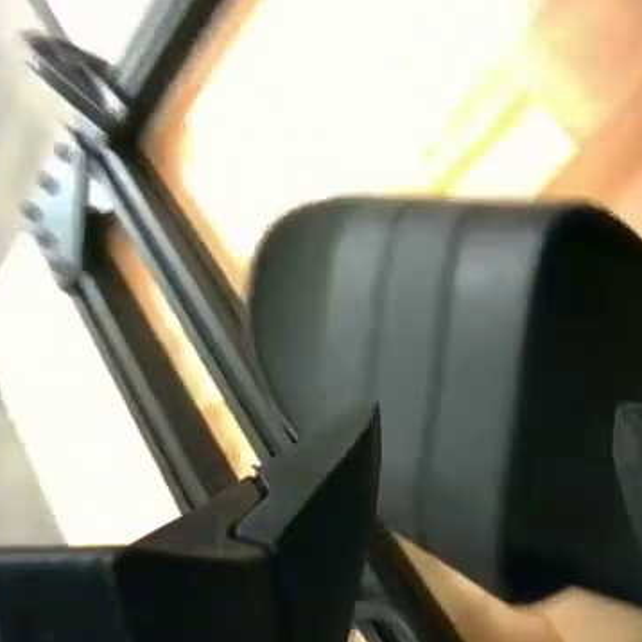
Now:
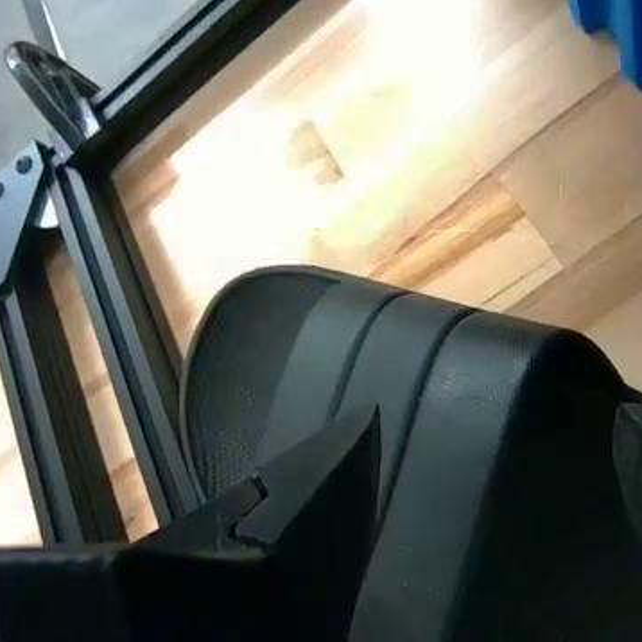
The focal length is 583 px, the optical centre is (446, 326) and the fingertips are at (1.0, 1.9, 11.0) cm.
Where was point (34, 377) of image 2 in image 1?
[126, 349]
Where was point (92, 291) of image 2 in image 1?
[153, 262]
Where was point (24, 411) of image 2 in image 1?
[125, 381]
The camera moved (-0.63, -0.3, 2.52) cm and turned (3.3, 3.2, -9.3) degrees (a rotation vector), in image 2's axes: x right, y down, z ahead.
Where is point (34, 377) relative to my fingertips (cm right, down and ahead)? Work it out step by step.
Same point in image 1: (126, 349)
Lens distortion: too large to triangulate
Estimated depth ≈ 25.7 cm
Right of the camera ≈ -18.4 cm
Down from the camera ≈ 2.3 cm
Offset = (right, down, depth) − fingertips = (-18.4, 2.3, 25.7) − (1.0, 1.9, 11.0) = (-19.4, 0.4, 14.7) cm
Would the fingertips close on that exact spot? no
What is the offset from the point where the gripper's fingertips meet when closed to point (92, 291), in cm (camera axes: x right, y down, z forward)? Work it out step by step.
Same point in image 1: (153, 262)
Lens distortion: too large to triangulate
Estimated depth ≈ 25.7 cm
Right of the camera ≈ -15.8 cm
Down from the camera ≈ -1.6 cm
Offset = (right, down, depth) − fingertips = (-15.8, -1.6, 25.7) − (1.0, 1.9, 11.0) = (-16.8, -3.5, 14.7) cm
Would the fingertips close on that exact spot? no
